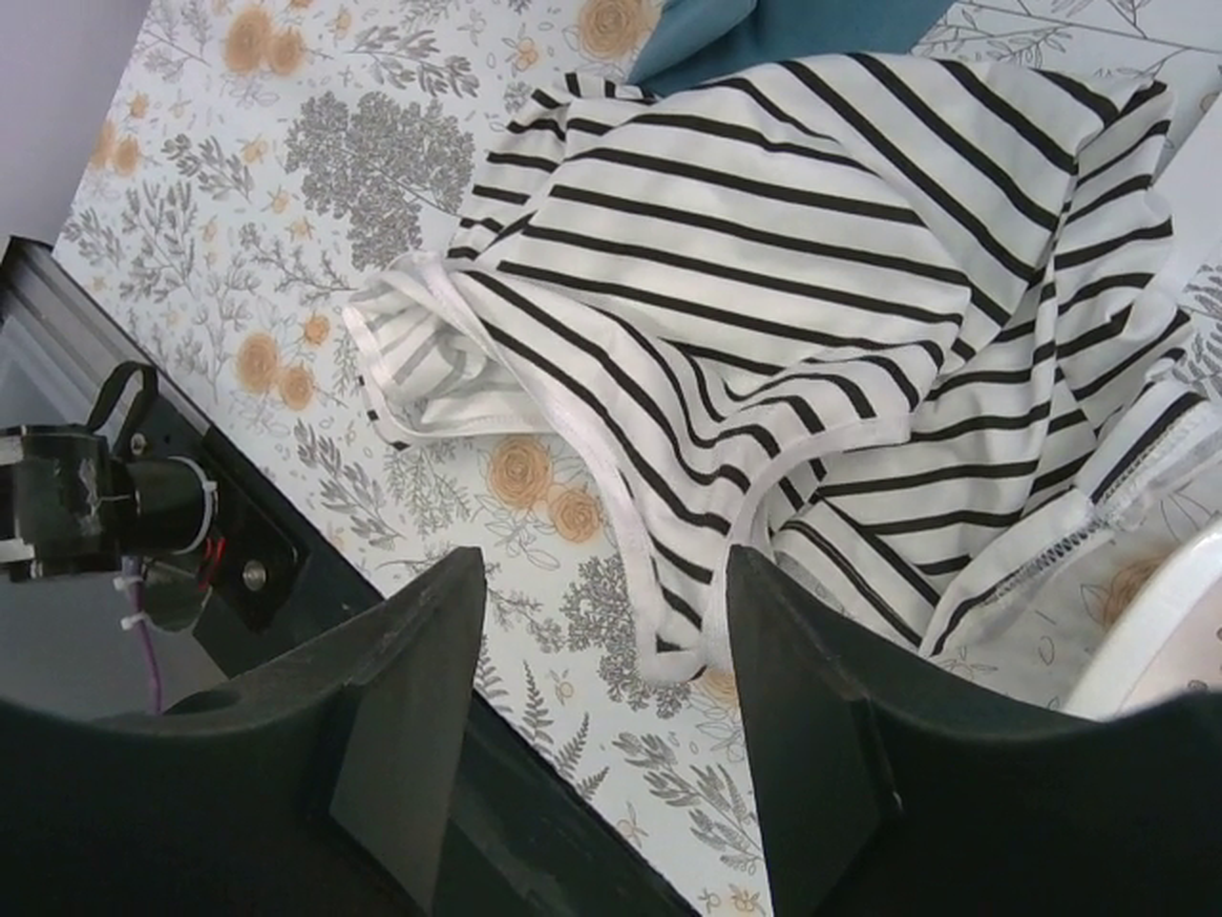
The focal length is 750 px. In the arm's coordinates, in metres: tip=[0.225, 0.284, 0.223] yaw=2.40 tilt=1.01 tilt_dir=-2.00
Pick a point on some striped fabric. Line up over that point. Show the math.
Striped fabric: at (837, 319)
Where the gripper would land: (811, 536)
Offset right in the image: about 0.018 m
Offset up in the image: about 0.088 m
Image right, in the arm's axes = (cos(yaw), sin(yaw)) = (cos(2.40), sin(2.40)) = (-0.737, 0.675)
Image up, in the arm's axes = (-sin(yaw), cos(yaw)) = (-0.675, -0.737)
Move = offset right * image right + offset up * image up = 0.018 * (-0.737, 0.675) + 0.088 * (-0.675, -0.737) = (-0.073, -0.053) m
Goal = tip + move = (0.225, 0.284) + (-0.073, -0.053) = (0.152, 0.231) m
Distance to move = sqrt((-0.073)^2 + (-0.053)^2) = 0.090 m
Already lined up (within 0.02 m)? 0.090 >= 0.02, so no
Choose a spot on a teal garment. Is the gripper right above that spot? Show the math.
Teal garment: at (707, 39)
Where the gripper would land: (811, 536)
Offset right in the image: about -0.032 m
Offset up in the image: about 0.216 m
Image right, in the arm's axes = (cos(yaw), sin(yaw)) = (cos(2.40), sin(2.40)) = (-0.737, 0.675)
Image up, in the arm's axes = (-sin(yaw), cos(yaw)) = (-0.675, -0.737)
Move = offset right * image right + offset up * image up = -0.032 * (-0.737, 0.675) + 0.216 * (-0.675, -0.737) = (-0.122, -0.181) m
Goal = tip + move = (0.225, 0.284) + (-0.122, -0.181) = (0.103, 0.103) m
Distance to move = sqrt((-0.122)^2 + (-0.181)^2) = 0.218 m
Lined up (within 0.02 m)? 0.218 >= 0.02, so no
